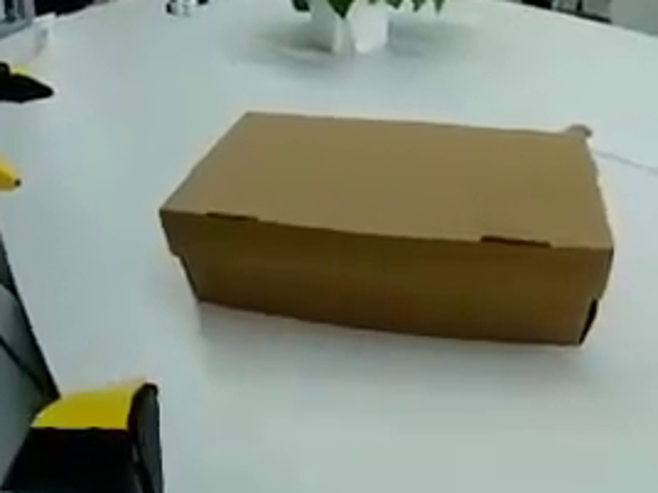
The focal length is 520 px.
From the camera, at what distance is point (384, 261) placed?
0.318 m

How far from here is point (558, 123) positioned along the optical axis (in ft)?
1.910

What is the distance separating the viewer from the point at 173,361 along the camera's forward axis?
362mm

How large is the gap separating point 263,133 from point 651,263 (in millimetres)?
345

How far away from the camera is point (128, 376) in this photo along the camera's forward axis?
0.353 m

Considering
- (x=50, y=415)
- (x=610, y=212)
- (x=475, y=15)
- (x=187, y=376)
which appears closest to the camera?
(x=50, y=415)

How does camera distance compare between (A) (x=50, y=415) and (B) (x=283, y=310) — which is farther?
(B) (x=283, y=310)

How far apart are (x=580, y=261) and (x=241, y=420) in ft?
0.759

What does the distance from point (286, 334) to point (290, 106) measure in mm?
404

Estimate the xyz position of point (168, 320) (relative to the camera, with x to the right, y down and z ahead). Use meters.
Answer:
(-0.128, 0.060, 0.394)

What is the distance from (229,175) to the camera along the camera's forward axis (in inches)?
14.63

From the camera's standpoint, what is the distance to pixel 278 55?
0.876 metres

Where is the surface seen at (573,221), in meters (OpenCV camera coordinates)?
(0.147, -0.012, 0.289)

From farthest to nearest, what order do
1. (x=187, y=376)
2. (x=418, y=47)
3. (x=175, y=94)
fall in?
1. (x=418, y=47)
2. (x=175, y=94)
3. (x=187, y=376)

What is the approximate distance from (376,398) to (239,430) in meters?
0.090

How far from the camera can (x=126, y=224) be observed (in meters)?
0.500

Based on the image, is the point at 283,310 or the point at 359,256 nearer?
the point at 359,256

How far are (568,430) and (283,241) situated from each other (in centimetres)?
21.2

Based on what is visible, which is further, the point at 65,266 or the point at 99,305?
the point at 65,266

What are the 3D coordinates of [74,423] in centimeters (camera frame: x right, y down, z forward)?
(-5.3, 3.7, 9.3)

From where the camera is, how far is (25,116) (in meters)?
0.783

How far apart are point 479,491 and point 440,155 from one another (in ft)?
0.768

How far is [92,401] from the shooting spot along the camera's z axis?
0.103 meters
